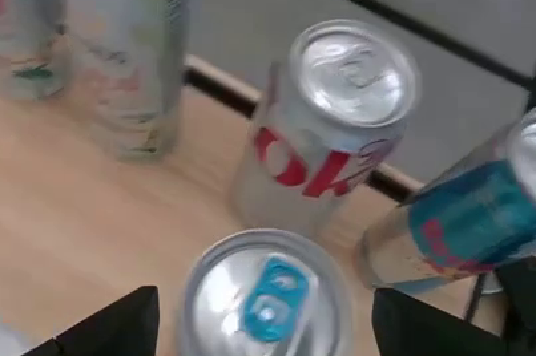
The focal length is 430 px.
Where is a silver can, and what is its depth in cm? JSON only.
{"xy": [337, 104], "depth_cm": 17.3}
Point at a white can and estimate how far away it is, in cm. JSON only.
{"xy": [124, 23], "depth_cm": 17.3}
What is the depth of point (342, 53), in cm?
18.2
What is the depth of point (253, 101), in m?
0.349
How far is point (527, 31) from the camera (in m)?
1.637
